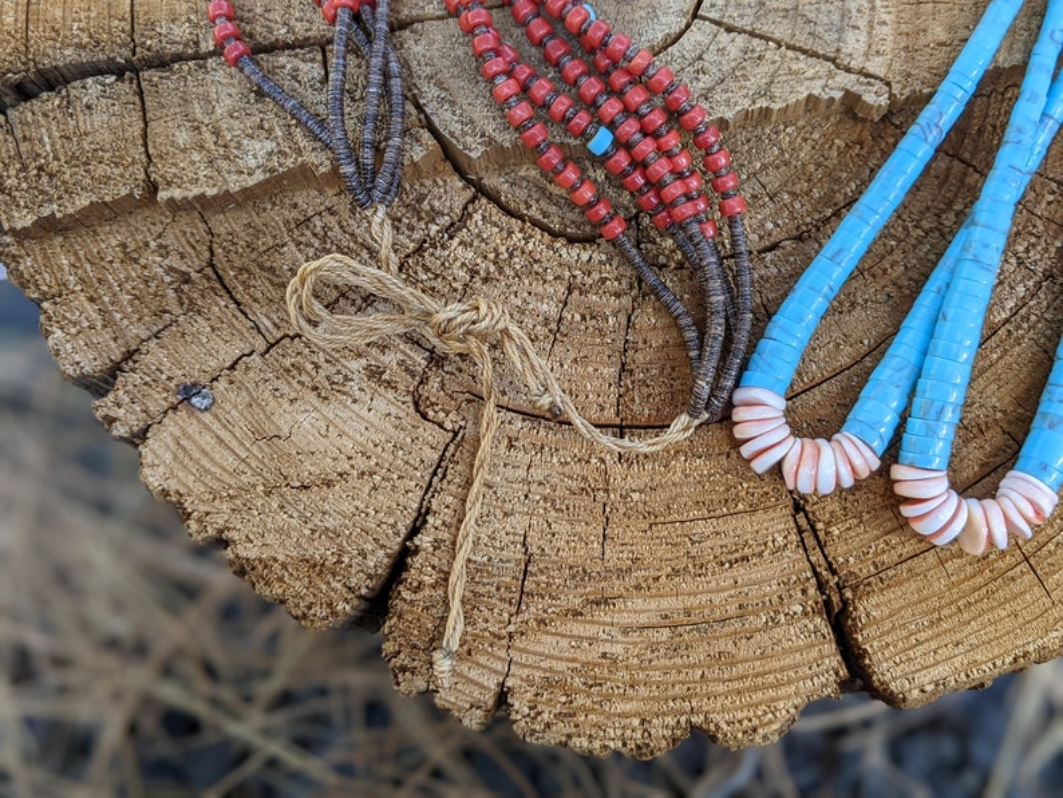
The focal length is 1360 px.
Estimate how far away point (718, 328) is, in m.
0.267
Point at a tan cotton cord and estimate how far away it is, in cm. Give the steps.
Pixel: (447, 339)
Endpoints: (339, 255), (616, 451)
Size in the image = √((616 − 339)² + (451 − 255)²) = 339 px
Actual size ≈ 6.5 cm
Distance = focal length × actual size ÷ size in the image = 1360 × 6.5 ÷ 339 = 26.1 cm
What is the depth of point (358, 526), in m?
0.263
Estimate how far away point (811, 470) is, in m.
0.260
